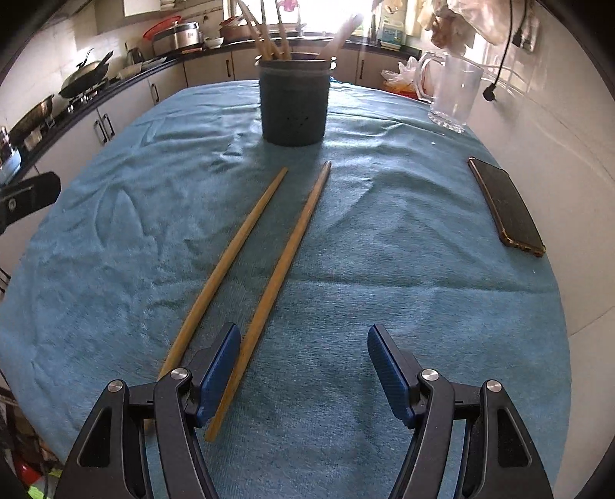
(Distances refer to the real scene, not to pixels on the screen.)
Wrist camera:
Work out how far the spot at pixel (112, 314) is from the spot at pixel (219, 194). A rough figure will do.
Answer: 14 cm.
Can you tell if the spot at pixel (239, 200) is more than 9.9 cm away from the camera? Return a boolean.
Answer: True
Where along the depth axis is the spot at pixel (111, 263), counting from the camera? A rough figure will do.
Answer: 15 cm.
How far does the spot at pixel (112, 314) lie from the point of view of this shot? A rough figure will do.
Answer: 13 cm.
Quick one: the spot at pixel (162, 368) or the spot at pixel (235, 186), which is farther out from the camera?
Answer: The spot at pixel (235, 186).
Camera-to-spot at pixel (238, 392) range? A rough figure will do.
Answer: 11 cm.
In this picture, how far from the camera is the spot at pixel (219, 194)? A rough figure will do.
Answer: 19 cm.
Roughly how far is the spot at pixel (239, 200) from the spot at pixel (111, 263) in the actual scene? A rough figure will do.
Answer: 13 cm.
